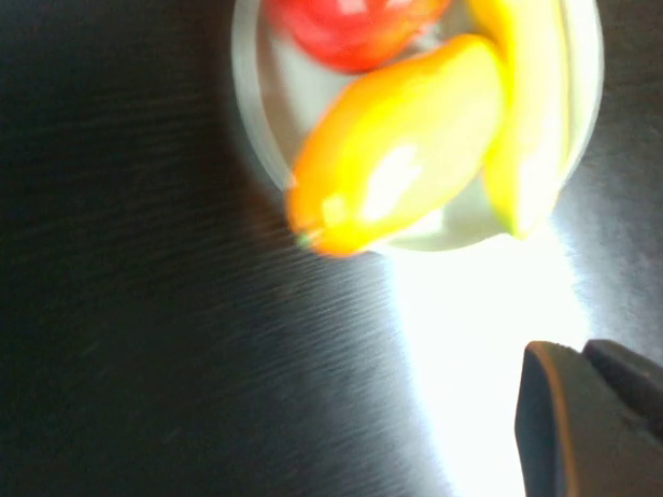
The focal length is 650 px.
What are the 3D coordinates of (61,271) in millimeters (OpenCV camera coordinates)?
(-113, 10, 274)

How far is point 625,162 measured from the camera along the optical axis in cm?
33.7

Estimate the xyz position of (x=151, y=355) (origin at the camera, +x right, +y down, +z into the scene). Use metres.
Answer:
(-0.077, 0.046, 0.279)

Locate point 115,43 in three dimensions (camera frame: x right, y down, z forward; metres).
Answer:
(-0.092, -0.087, 0.279)

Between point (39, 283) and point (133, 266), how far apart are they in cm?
3.8

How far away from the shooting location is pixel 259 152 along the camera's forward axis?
287 millimetres

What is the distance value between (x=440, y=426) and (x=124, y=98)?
0.208 m

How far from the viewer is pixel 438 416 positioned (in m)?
0.310

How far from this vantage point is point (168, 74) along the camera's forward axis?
0.285 meters

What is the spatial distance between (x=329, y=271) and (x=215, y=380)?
0.070 meters

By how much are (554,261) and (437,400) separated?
0.299 ft

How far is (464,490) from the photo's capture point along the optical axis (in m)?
0.313

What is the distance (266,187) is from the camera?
29.2 centimetres

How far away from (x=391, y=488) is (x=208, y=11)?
0.232m

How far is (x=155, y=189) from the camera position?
0.283m

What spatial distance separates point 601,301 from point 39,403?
10.51 inches

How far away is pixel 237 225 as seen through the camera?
28.9 cm

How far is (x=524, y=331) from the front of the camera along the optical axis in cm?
32.1
